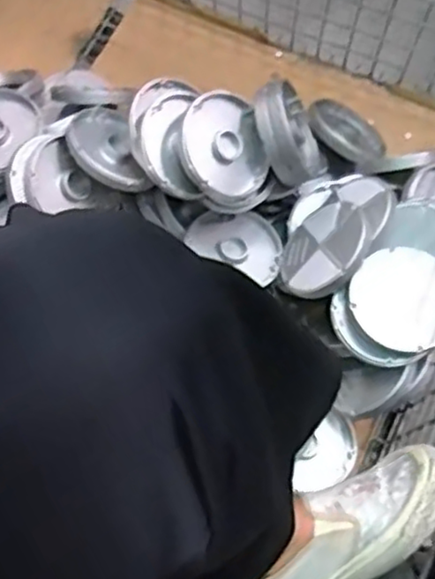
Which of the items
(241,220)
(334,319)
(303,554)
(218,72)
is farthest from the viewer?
(218,72)

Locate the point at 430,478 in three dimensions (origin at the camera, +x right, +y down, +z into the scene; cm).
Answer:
(17.0, 15.1, 52.5)

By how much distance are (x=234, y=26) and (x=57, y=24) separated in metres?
0.323

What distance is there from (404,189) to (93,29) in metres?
0.665

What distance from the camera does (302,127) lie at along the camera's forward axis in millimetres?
958

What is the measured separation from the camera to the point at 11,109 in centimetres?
97.4

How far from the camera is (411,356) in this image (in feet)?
2.750

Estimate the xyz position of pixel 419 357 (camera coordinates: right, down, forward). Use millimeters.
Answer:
(258, 87, 844)

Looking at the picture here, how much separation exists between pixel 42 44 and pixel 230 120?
500mm

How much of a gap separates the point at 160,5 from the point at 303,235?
57.0 centimetres

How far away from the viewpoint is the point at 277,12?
1122mm

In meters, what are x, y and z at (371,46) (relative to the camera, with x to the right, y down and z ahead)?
(0.254, -0.401, 1.109)

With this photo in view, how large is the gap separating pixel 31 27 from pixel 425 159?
2.420 feet

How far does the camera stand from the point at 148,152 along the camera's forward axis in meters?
0.878

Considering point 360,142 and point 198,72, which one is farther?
point 198,72

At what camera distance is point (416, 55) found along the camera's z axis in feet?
3.539

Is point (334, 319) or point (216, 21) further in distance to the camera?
point (216, 21)

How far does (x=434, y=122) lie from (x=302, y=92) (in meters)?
0.231

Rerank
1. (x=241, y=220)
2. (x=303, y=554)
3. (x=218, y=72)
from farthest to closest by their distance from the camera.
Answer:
1. (x=218, y=72)
2. (x=241, y=220)
3. (x=303, y=554)

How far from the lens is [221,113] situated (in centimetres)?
90.0

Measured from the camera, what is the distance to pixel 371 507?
0.523 metres

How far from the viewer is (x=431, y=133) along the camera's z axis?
112.3 centimetres

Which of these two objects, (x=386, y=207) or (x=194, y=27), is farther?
(x=194, y=27)
